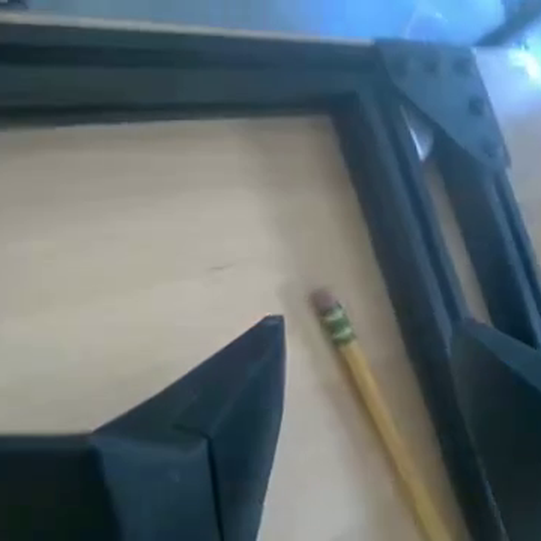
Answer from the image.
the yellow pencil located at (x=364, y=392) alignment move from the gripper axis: 0.6 centimetres right, 4.4 centimetres down
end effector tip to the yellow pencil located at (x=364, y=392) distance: 6.7 centimetres
